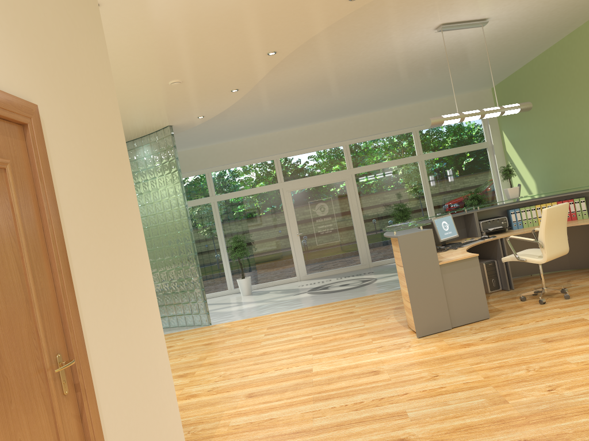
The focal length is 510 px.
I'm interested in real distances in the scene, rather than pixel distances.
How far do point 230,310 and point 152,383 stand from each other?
684 centimetres

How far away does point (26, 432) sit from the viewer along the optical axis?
1642mm

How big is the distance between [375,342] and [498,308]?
155cm

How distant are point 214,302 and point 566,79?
794cm

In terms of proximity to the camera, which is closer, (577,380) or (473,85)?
(577,380)

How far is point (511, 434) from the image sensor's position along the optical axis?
2934 millimetres

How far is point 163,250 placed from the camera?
8817 millimetres

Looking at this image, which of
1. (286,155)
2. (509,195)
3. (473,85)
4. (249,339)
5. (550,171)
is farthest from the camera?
(286,155)

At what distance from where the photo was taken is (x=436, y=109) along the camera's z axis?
11653mm

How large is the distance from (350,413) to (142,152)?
6494mm

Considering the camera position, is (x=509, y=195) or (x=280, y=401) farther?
(x=509, y=195)

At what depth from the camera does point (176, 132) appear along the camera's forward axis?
29.4 ft

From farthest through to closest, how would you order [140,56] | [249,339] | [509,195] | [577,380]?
[509,195], [249,339], [140,56], [577,380]

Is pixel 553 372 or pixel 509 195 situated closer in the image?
pixel 553 372

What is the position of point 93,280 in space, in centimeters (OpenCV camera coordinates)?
(-91, 27, 231)

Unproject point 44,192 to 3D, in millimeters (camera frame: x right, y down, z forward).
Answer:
(-982, -112, 2004)

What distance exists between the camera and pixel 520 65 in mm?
9791

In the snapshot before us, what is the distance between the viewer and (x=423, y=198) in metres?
11.8

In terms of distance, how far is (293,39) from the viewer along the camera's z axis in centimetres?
547

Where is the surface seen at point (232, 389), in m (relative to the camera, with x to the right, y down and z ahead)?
(-0.58, 1.59, 4.79)

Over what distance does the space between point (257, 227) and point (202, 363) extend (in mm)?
6157

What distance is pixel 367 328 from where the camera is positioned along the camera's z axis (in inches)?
240

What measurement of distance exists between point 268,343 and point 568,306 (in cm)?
340
